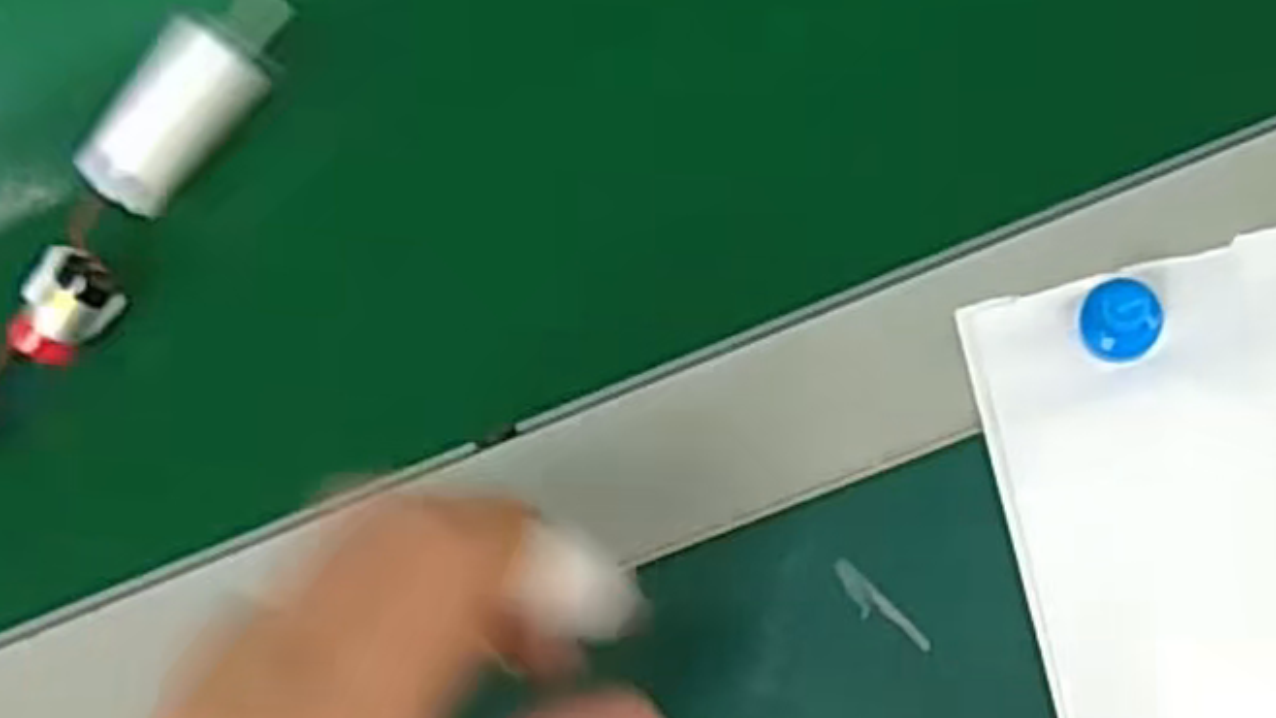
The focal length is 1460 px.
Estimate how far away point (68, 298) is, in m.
0.368
